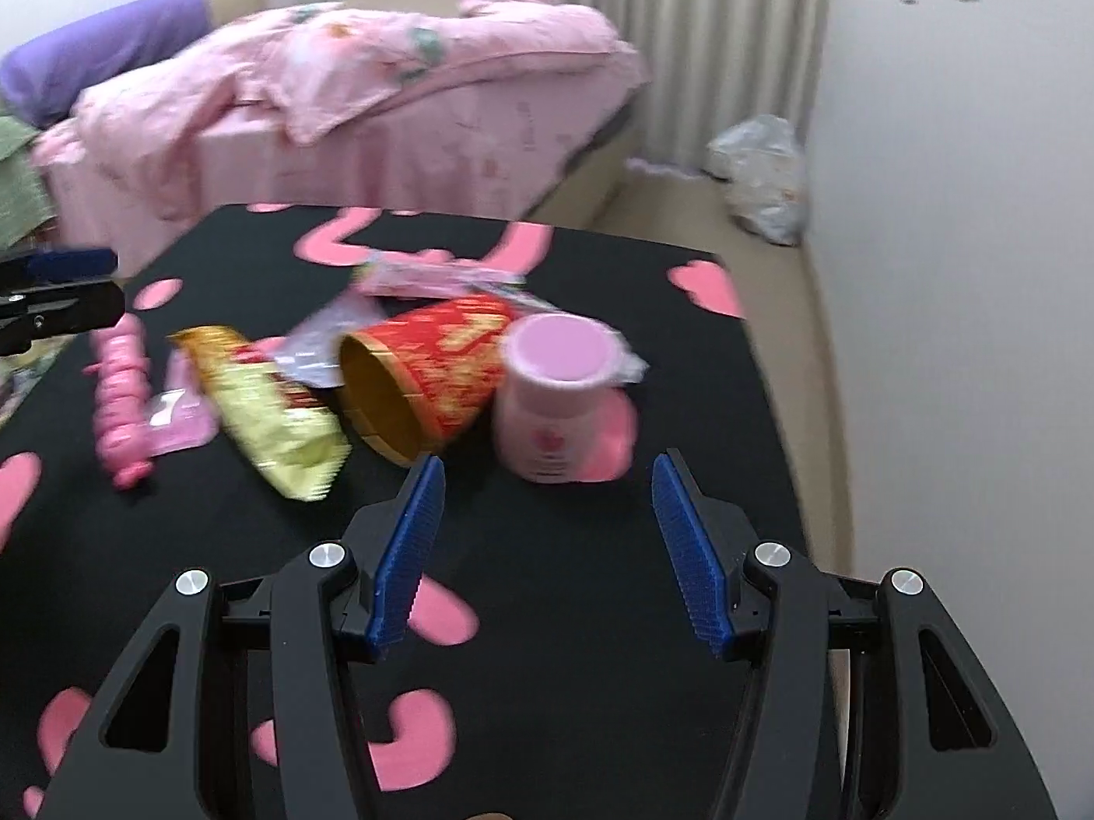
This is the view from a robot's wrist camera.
Q: To describe the pink cup near (559,396) compared to the white plastic bag near (765,178) in real life, which word is accurate, smaller or bigger?
A: smaller
Q: A snug case is made for the pink cup near (559,396) and another for the white plastic bag near (765,178). Which case should the gripper reach for to store the white plastic bag near (765,178), the smaller box or the bigger box?
A: the bigger box
